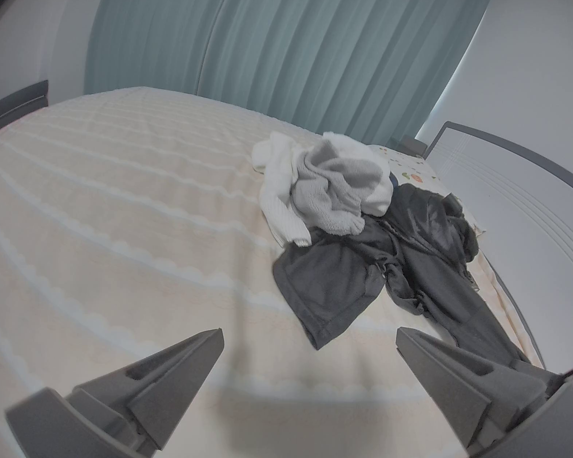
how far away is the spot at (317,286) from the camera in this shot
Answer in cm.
19.1
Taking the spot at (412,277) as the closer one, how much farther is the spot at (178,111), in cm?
35.6
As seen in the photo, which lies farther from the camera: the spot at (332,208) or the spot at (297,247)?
spot at (332,208)
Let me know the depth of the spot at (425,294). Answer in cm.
21.4
